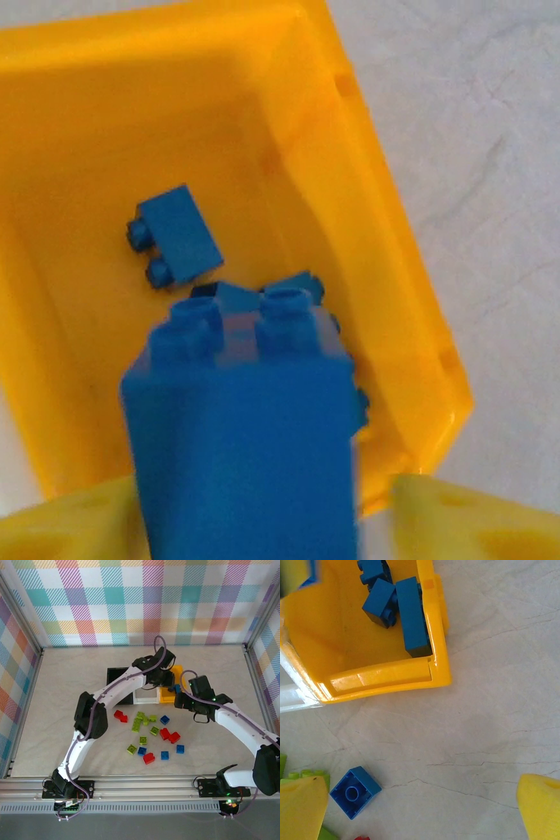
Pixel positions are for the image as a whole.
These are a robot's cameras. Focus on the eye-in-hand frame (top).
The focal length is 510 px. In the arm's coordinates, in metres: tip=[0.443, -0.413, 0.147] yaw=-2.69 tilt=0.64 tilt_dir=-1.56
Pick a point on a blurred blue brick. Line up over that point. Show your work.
Blurred blue brick: pixel (243, 438)
Going straight down, the gripper lands at: (271, 500)
Gap right in the picture ~ -0.009 m
Gap up in the picture ~ 0.013 m
Picture right, in the arm's axes = (cos(yaw), sin(yaw)) = (cos(-2.69), sin(-2.69)) = (-0.900, -0.436)
Picture up, in the arm's axes = (-sin(yaw), cos(yaw)) = (0.436, -0.900)
Move = gap right * picture right + gap up * picture up = -0.009 * (-0.900, -0.436) + 0.013 * (0.436, -0.900) = (0.014, -0.008) m
New position = tip + move = (0.443, -0.413) + (0.014, -0.008) = (0.457, -0.421) m
Distance to move = sqrt(0.014**2 + (-0.008)**2) = 0.016 m
Lined up to begin with (within 0.02 m)? 0.016 < 0.02, so yes
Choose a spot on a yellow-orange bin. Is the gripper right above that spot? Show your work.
Yellow-orange bin: pixel (404, 257)
Going straight down, the gripper lands at: (271, 500)
Gap right in the picture ~ 0.054 m
Gap up in the picture ~ 0.057 m
Picture right, in the arm's axes = (cos(yaw), sin(yaw)) = (cos(-2.69), sin(-2.69)) = (-0.900, -0.436)
Picture up, in the arm's axes = (-sin(yaw), cos(yaw)) = (0.436, -0.900)
Move = gap right * picture right + gap up * picture up = 0.054 * (-0.900, -0.436) + 0.057 * (0.436, -0.900) = (-0.024, -0.075) m
New position = tip + move = (0.443, -0.413) + (-0.024, -0.075) = (0.419, -0.488) m
Distance to move = sqrt((-0.024)**2 + (-0.075)**2) = 0.079 m
Lined up (within 0.02 m)? 0.079 >= 0.02, so no
